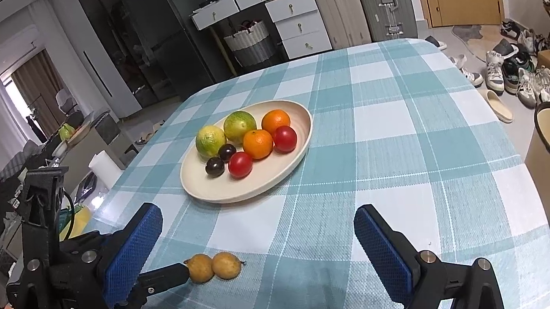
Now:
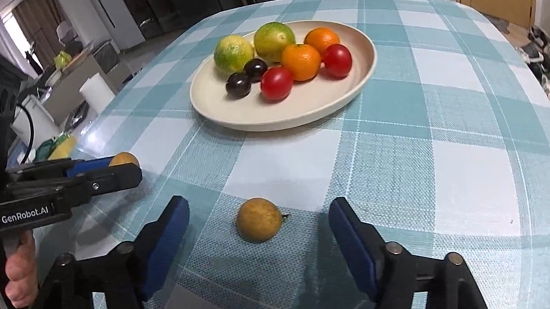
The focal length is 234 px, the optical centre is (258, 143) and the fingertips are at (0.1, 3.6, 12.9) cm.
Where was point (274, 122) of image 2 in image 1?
[239, 196]
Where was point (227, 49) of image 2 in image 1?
[204, 139]
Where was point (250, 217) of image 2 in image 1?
[219, 265]
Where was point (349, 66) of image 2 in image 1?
[294, 141]
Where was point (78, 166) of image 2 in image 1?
[108, 239]
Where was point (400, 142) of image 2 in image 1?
[329, 197]
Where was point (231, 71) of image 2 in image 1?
[209, 156]
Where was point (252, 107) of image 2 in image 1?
[225, 183]
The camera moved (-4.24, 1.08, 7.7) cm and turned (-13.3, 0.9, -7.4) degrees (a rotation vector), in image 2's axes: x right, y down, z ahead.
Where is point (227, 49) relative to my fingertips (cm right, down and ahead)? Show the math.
Same point in image 1: (204, 139)
Lens distortion: too large to triangulate
Depth ~ 23.8 cm
Right of the camera ~ -3.3 cm
Down from the camera ~ -10.2 cm
From the fingertips = (right, down, depth) - fingertips = (-3.3, -10.2, 23.8) - (0.1, 3.6, 12.9) = (-3.4, -13.8, 10.9) cm
Would closing now pinch that exact spot? no
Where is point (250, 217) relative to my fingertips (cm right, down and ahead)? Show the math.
Same point in image 1: (219, 265)
Lens distortion: too large to triangulate
Depth ~ 12.6 cm
Right of the camera = (x - centre x) * depth / focal length = (250 - 258) * 12.6 / 234 = -0.4 cm
Down from the camera = (y - centre y) * depth / focal length = (217 - 143) * 12.6 / 234 = 4.0 cm
From the fingertips = (right, down, depth) - fingertips = (-0.4, 4.0, 12.6) - (0.1, 3.6, 12.9) = (-0.5, 0.4, -0.3) cm
Would closing now pinch that exact spot? yes
